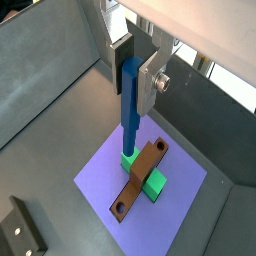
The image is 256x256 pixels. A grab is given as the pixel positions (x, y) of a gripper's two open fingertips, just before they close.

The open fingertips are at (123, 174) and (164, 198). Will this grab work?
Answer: Yes

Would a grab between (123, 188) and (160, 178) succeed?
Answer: No

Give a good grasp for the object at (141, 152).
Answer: [[131, 161], [164, 193]]

